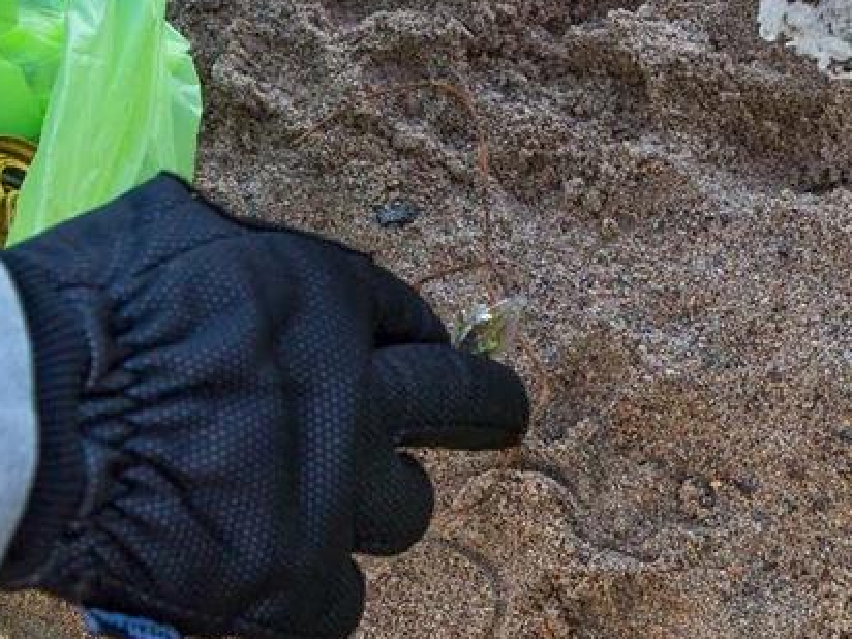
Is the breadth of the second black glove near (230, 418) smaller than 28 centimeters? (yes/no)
yes
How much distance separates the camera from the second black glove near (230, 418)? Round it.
98 centimeters
